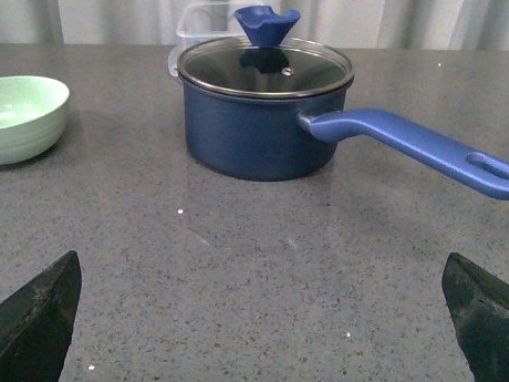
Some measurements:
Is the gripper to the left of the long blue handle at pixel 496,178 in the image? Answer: Yes.
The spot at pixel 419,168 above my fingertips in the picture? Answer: Yes.
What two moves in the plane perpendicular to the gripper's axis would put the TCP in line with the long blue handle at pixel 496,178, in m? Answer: 0.148 right; 0.060 down
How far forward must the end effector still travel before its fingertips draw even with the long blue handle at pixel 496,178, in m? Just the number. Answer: 0.133
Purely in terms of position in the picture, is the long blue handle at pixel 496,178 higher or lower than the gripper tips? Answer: Higher.
